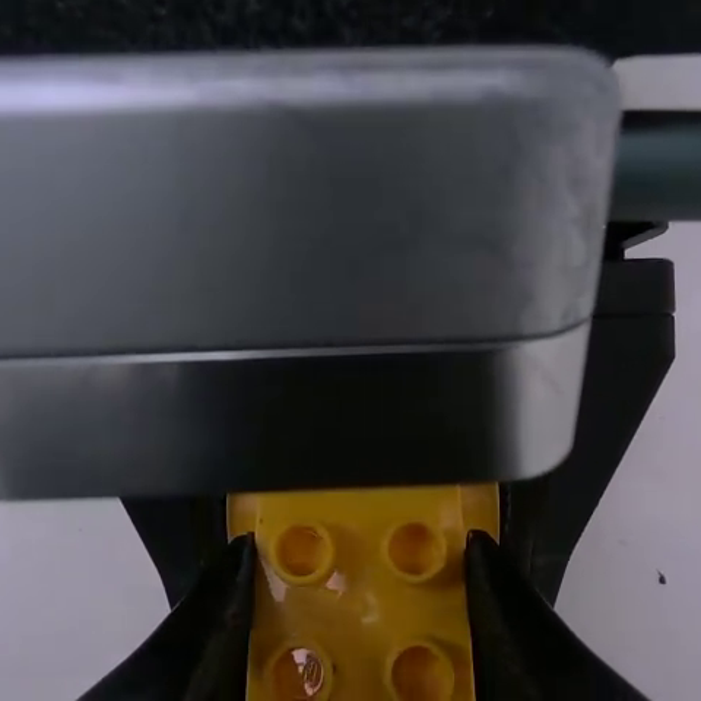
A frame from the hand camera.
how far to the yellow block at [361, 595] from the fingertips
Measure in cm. roughly 1.2 centimeters
